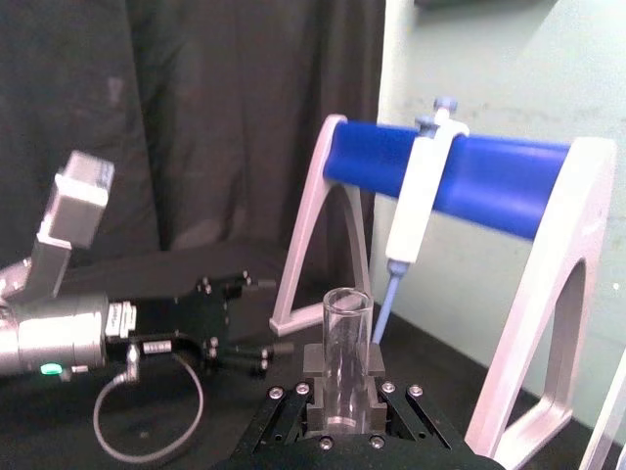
Q: farther from camera: the tube seen at (348,352) or the spot at (558,322)?
Options: the spot at (558,322) | the tube seen at (348,352)
A: the spot at (558,322)
Q: Which object, the spot at (389,363) or the spot at (83,363), has more distance to the camera?
Options: the spot at (83,363) | the spot at (389,363)
A: the spot at (389,363)
Q: Checking: how far is the spot at (292,123) from my camera right now?
Options: 79.5 inches | 31.1 inches | 49.7 inches | 19.4 inches
A: 31.1 inches
Q: What distance is the spot at (170,389) from the camera at?
Options: 10.5 inches | 35.9 inches | 23.9 inches | 15.9 inches
A: 15.9 inches
Q: Can you tell me which is farther away, the spot at (299,365) or the spot at (523,177)?
Options: the spot at (523,177) | the spot at (299,365)
A: the spot at (299,365)
Q: How far would I have to move to get from the tube seen at (348,352) to the spot at (299,365) in a straight line?
Options: 13.4 inches | 7.5 inches
A: 13.4 inches
